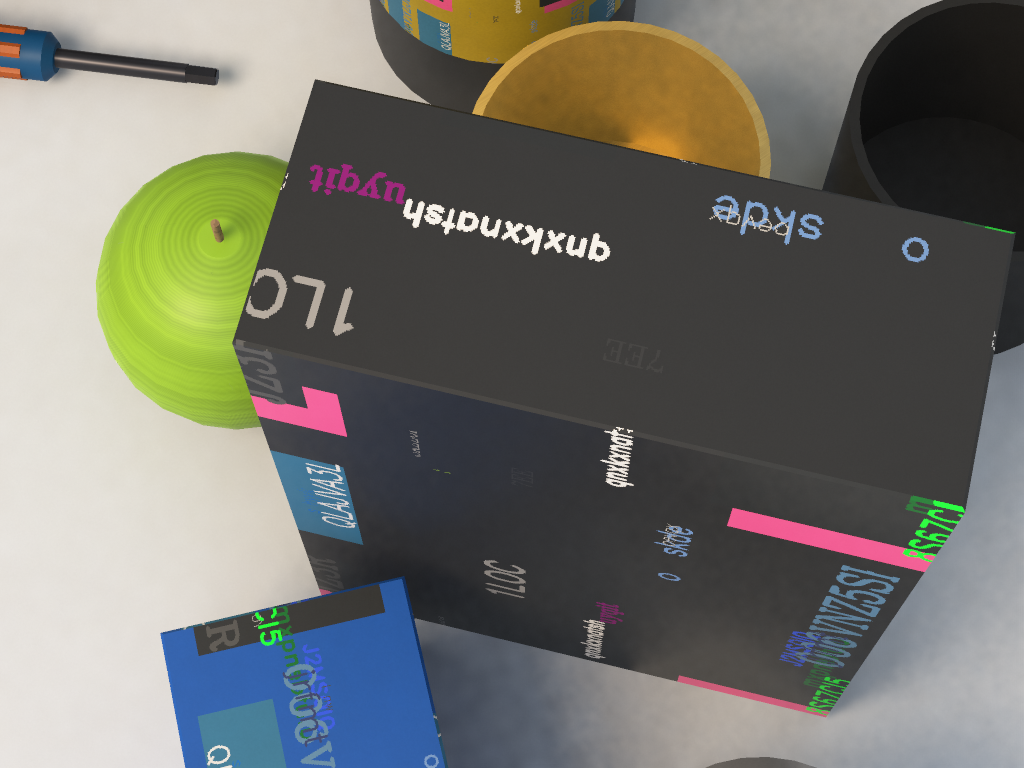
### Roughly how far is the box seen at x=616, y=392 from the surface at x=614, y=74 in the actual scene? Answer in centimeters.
22.9

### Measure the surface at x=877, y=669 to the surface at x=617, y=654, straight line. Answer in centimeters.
8.0

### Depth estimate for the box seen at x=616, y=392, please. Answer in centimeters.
43.6

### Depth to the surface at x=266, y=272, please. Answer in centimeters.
44.6

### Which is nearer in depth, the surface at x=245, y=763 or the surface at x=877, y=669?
surface at x=245, y=763

